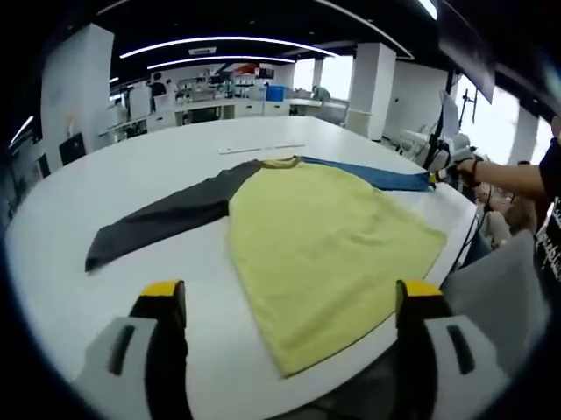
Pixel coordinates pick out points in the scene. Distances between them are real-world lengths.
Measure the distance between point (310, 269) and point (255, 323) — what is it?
0.095 meters

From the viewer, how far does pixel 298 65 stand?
5210 millimetres

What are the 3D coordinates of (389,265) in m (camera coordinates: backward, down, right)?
(-0.226, 0.083, 0.143)

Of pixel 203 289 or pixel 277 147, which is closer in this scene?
pixel 203 289

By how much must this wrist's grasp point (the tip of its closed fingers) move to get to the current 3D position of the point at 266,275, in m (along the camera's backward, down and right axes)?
(-0.082, 0.029, -0.023)

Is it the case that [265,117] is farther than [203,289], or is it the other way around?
[265,117]

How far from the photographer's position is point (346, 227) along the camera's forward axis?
0.945ft

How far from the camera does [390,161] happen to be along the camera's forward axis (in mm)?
614

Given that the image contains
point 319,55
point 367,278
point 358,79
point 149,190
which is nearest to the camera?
point 367,278

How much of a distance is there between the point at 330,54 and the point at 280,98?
3758 millimetres

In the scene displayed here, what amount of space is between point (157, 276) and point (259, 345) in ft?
0.490

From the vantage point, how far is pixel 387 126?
413.8cm

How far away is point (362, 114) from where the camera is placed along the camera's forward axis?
3.142 meters

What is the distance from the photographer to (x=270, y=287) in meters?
0.194

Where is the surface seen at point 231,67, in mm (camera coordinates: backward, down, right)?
(-4684, -4670, -1900)

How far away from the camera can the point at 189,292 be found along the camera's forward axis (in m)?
0.173

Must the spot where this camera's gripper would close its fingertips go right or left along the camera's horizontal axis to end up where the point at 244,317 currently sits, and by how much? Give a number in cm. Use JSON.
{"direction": "left", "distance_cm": 4.3}

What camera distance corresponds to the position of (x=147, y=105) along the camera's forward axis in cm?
148.0

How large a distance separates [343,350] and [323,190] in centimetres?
29.7

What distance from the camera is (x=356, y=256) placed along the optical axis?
0.782ft

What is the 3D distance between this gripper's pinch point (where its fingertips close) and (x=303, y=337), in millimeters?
81

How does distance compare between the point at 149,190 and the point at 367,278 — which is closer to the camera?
the point at 367,278

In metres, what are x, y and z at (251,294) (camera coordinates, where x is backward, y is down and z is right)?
(-0.184, 0.095, -0.041)

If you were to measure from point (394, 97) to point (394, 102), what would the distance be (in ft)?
0.510

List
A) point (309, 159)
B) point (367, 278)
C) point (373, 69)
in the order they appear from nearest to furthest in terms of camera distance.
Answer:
point (367, 278) < point (309, 159) < point (373, 69)

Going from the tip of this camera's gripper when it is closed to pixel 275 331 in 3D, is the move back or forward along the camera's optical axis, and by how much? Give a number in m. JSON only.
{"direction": "forward", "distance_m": 0.027}

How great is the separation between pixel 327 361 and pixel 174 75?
693.0 cm
